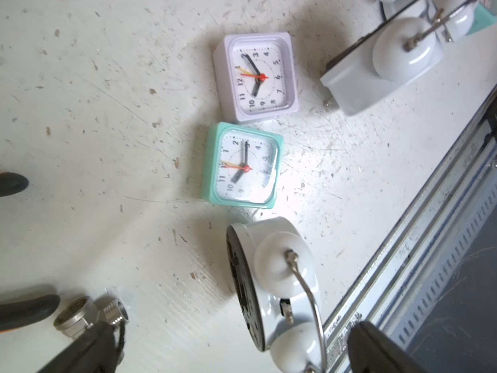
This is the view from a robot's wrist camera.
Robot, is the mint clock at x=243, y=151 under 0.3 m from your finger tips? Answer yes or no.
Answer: yes
